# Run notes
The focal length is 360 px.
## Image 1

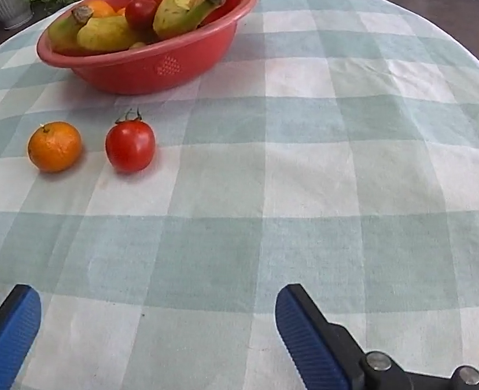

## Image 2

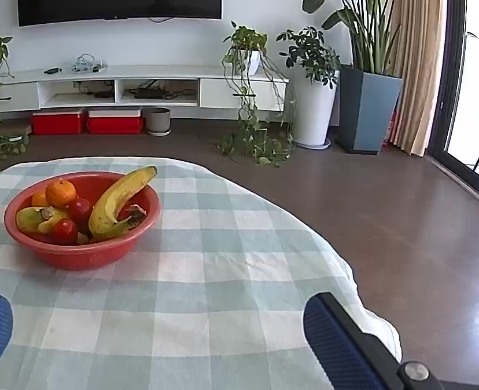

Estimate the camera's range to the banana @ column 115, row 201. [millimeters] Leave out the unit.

408

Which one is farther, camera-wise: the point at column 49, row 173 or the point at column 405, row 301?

point at column 405, row 301

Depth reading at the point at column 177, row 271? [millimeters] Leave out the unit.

400

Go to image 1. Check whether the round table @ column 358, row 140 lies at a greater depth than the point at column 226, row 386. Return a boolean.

true

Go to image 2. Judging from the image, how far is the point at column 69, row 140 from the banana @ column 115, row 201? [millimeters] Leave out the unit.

1897

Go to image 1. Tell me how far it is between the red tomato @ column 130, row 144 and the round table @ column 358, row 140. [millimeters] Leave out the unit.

143

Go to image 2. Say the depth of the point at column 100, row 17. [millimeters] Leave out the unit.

1957

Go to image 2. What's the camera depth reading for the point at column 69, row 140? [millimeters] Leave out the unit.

2032

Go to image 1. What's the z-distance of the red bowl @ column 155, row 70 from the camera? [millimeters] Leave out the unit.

231

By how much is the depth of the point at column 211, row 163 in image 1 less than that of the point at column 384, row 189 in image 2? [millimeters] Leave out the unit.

1699

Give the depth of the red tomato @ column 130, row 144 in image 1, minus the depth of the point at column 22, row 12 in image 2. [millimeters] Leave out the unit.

-1592

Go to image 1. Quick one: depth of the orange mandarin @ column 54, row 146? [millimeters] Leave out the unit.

209

